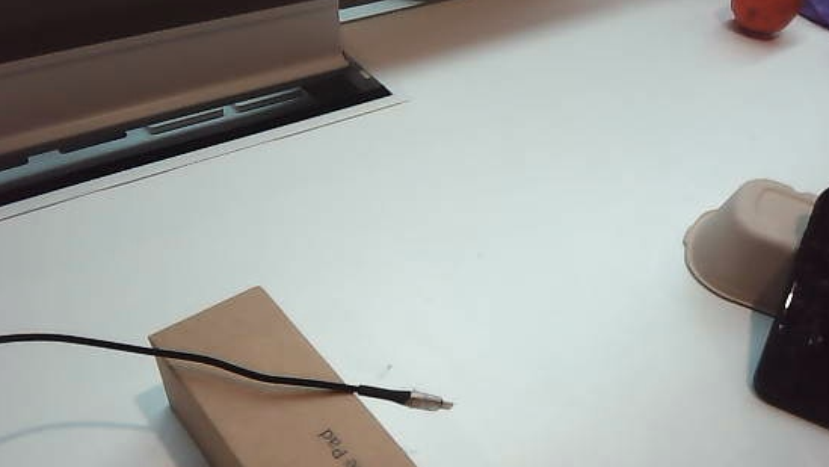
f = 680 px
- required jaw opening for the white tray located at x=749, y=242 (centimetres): 8.0
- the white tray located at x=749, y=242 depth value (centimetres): 49.8
